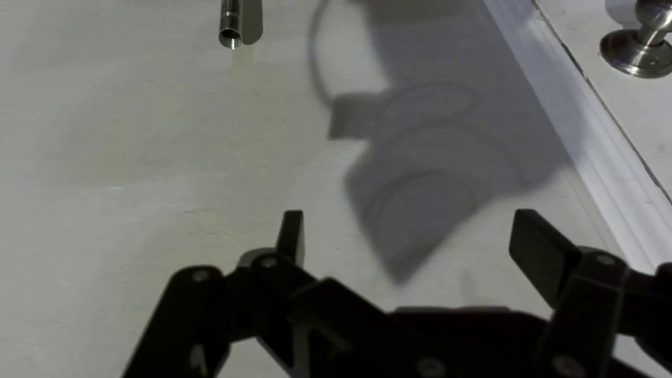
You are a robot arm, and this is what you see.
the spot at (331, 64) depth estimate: 358 mm.
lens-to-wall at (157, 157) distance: 323 mm.
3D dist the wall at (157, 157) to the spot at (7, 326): 154 mm.
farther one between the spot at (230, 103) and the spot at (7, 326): The spot at (230, 103).
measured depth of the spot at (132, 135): 333 mm.
